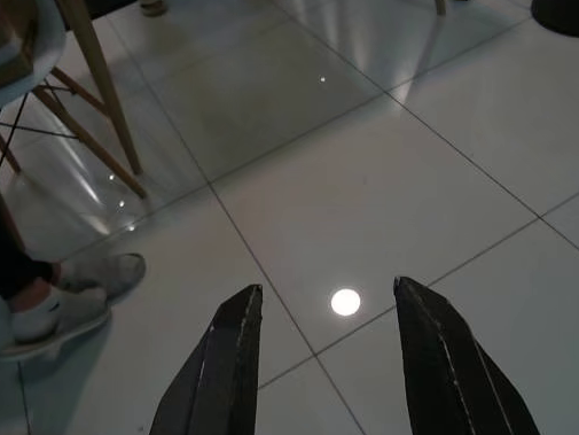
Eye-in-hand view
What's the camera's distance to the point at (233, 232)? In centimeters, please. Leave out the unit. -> 110
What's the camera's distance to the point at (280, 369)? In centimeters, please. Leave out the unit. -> 87
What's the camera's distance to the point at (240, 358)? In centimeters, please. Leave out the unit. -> 8
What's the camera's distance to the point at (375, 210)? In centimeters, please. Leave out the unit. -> 106
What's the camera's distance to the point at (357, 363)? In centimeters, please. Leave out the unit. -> 85
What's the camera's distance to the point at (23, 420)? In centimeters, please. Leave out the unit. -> 91
